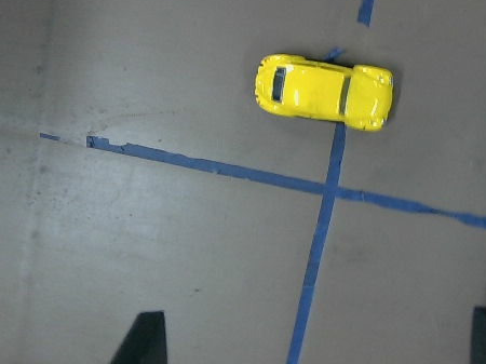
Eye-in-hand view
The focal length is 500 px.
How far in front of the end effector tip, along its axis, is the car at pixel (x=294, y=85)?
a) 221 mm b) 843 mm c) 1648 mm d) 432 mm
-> a
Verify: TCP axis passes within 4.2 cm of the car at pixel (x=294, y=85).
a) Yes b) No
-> b
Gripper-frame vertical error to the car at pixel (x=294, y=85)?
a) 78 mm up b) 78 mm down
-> a
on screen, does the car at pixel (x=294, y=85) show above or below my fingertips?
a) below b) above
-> b
